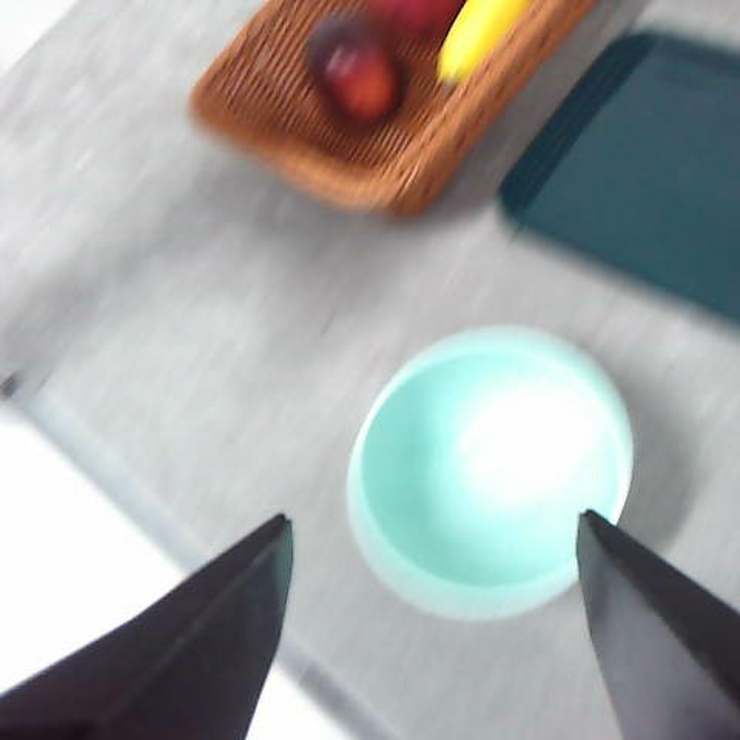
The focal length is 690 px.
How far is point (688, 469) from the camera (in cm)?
31.8
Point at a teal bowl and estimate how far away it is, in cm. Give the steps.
Pixel: (497, 438)
Edges: (402, 597), (573, 348)
Apparent span = √((573 - 402)² + (597 - 348)²) = 302 px
True span ≈ 15.2 cm
Distance from the camera = focal length · true span / apparent span = 690 · 15.2 / 302 = 34.7 cm
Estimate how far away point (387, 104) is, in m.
0.44
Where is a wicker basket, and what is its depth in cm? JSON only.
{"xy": [256, 96], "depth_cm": 47.4}
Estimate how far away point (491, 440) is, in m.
0.35
